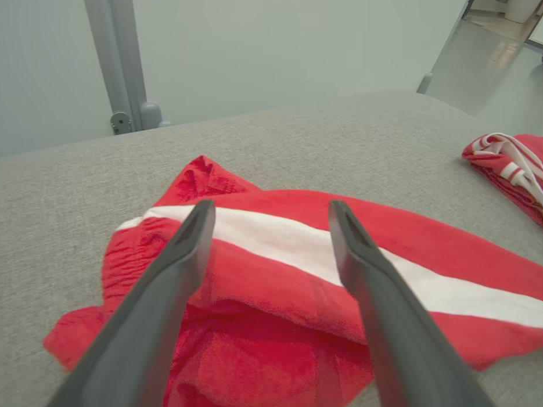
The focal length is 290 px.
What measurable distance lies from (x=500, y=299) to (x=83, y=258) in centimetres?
25.3

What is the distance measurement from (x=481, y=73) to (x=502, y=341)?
124.30 inches

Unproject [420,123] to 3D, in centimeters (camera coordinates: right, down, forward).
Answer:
(21.5, -11.6, 40.7)

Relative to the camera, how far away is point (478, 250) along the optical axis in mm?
191

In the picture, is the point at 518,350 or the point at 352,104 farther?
the point at 352,104

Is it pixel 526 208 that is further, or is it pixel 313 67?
pixel 313 67

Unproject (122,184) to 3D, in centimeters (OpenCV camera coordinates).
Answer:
(-12.3, -1.5, 22.8)

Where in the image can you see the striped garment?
(443, 238)

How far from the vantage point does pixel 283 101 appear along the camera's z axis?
75.1 cm

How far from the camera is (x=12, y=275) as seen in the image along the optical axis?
6.35 inches

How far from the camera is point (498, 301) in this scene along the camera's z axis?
0.163 meters

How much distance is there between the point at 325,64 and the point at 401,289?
0.782 m

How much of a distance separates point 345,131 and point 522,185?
0.189 m

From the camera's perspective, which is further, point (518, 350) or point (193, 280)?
point (518, 350)

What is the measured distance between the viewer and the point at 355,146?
1.061ft

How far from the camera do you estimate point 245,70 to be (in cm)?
63.3

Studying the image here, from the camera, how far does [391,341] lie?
2.49 inches

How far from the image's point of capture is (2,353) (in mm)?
134
